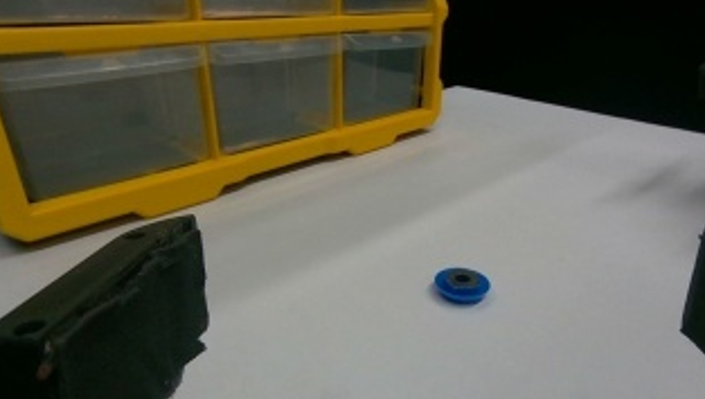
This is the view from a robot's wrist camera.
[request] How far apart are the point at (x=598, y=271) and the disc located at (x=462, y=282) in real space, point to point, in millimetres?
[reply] roughly 88 millimetres
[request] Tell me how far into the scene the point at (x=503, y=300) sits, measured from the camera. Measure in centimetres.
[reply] 25 centimetres from the camera.
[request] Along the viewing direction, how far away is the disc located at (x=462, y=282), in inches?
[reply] Estimated at 10 inches.
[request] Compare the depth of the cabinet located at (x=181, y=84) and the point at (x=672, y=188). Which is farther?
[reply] That's the point at (x=672, y=188).
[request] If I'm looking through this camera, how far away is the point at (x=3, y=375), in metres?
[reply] 0.06 metres.
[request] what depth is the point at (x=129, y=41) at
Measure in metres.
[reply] Estimated at 0.30 metres.
